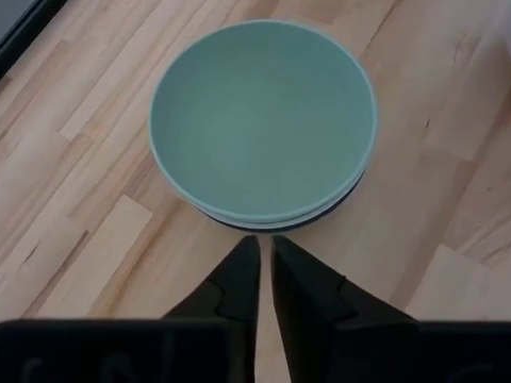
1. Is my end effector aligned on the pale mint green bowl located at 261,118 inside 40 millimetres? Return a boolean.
true
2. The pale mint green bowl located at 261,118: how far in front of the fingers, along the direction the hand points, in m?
about 0.186 metres
